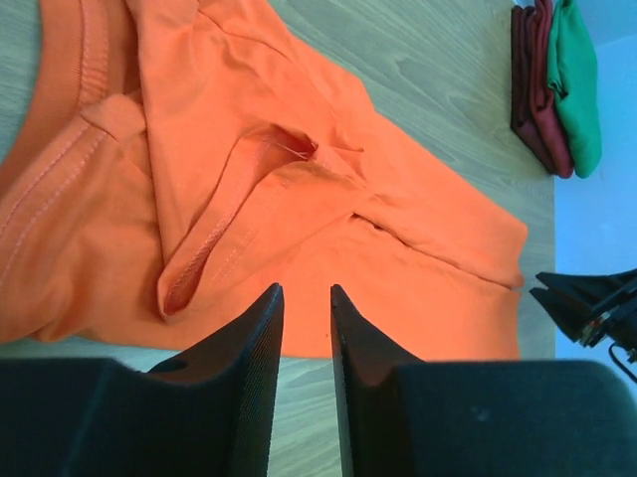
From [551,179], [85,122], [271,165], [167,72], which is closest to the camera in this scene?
[85,122]

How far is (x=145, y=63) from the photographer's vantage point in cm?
18.0

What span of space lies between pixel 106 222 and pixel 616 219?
83.1 centimetres

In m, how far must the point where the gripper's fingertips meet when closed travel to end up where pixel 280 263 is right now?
0.118

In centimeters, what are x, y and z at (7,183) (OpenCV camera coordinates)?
(-13.2, -2.5, 16.3)

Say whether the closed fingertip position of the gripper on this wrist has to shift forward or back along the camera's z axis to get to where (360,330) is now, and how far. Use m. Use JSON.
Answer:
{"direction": "back", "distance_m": 0.052}

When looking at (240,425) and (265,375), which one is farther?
(265,375)

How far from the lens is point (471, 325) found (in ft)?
1.563

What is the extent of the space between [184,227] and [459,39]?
1.444ft

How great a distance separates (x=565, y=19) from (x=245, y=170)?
63.9 centimetres

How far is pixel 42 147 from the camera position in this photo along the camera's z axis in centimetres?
17.1

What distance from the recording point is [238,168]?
0.748ft

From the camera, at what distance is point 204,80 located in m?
0.209

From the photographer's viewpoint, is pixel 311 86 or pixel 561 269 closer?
pixel 311 86

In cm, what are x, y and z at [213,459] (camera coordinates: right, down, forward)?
(-1.8, 3.7, 6.6)

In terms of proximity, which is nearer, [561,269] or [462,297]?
[462,297]

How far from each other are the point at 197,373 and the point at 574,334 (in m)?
0.565

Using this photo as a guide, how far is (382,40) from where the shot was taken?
0.363 m

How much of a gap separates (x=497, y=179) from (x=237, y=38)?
445mm

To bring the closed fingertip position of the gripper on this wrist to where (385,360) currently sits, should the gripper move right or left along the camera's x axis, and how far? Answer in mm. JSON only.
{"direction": "right", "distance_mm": 19}

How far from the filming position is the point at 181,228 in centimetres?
20.4

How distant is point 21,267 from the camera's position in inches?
5.96

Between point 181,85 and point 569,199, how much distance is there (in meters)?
0.794

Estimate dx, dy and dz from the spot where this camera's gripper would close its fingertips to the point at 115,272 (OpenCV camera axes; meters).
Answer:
(-0.092, -0.005, 0.037)

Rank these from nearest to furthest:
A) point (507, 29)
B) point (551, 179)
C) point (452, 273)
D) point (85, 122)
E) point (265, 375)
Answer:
1. point (265, 375)
2. point (85, 122)
3. point (452, 273)
4. point (507, 29)
5. point (551, 179)

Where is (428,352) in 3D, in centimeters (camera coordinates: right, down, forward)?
(11.1, 11.3, 40.1)

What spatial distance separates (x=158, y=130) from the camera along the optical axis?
18.8cm
